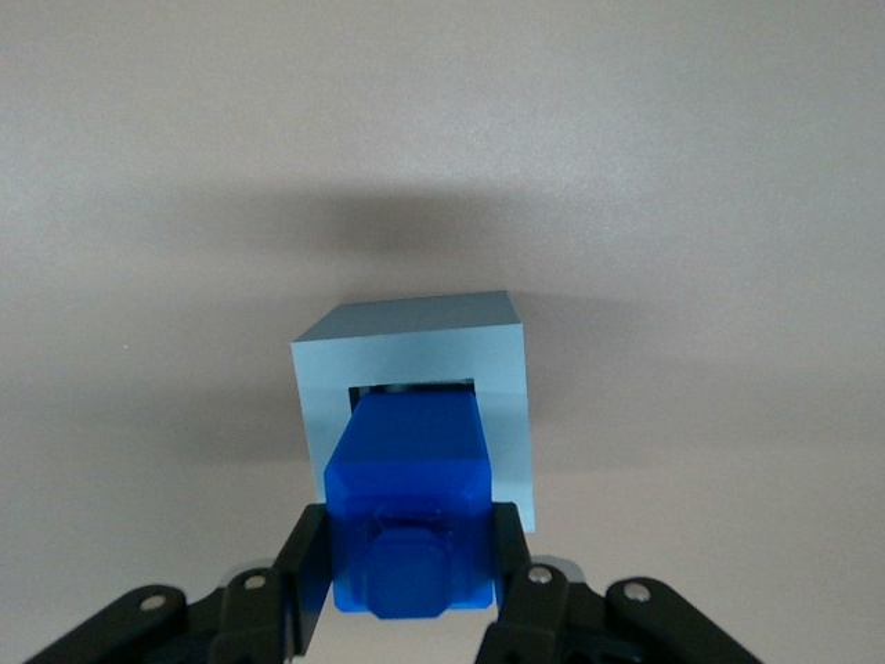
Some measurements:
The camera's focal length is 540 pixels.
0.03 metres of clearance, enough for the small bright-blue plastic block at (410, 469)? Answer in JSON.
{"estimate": false}
